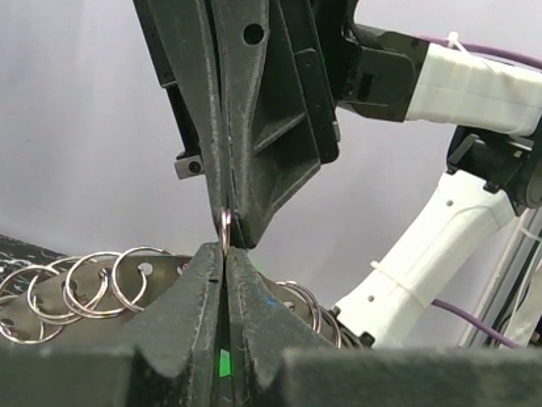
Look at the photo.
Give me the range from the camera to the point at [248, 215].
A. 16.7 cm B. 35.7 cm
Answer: A
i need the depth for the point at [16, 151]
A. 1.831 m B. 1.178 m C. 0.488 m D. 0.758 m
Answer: D
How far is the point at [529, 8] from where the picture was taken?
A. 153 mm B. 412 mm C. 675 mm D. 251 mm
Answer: C
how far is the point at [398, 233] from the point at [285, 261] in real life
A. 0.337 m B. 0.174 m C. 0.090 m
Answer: B
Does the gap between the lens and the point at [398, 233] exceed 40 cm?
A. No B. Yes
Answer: B
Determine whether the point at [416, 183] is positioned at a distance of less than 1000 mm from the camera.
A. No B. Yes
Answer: B
